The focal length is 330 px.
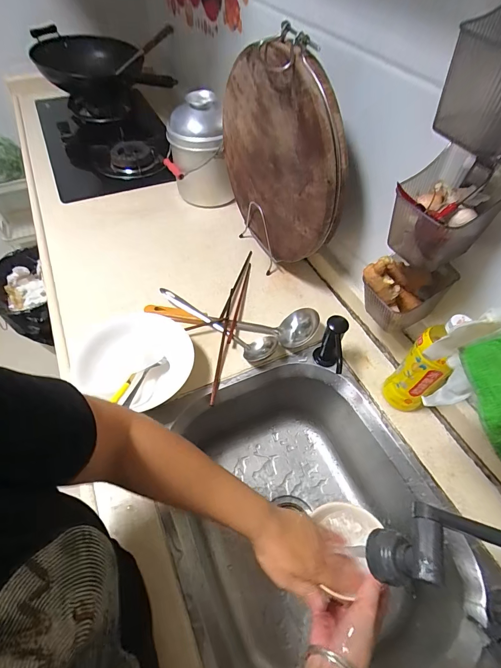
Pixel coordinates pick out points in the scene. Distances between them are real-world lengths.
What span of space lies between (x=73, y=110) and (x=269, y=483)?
1.539 m

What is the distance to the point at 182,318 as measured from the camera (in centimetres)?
67.1

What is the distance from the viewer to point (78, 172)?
1227 mm

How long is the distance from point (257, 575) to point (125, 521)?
0.293 m

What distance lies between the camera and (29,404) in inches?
9.13

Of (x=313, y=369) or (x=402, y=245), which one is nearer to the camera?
(x=402, y=245)

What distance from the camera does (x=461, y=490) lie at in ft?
1.689

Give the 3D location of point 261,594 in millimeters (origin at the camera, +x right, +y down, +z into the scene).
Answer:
(20, 466, 597)

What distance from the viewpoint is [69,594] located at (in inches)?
8.05

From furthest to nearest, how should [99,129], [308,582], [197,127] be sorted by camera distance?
1. [99,129]
2. [197,127]
3. [308,582]

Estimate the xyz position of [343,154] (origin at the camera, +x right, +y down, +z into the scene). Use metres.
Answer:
(0.145, -0.280, 0.521)

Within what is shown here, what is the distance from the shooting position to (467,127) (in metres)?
0.371

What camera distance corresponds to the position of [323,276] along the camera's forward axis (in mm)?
803

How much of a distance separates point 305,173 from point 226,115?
0.314 metres

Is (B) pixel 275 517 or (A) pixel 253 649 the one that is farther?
(A) pixel 253 649

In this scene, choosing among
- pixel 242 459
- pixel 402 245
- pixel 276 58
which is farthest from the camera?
pixel 242 459

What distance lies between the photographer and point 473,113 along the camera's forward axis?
0.362 metres

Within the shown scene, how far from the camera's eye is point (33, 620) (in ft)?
0.596

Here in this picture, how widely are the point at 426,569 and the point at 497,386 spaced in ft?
0.591

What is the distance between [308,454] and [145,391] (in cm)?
38.3

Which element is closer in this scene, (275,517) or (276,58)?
(275,517)

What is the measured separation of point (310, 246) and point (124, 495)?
0.517m

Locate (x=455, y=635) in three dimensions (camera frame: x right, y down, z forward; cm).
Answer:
(27.2, 39.9, 44.3)
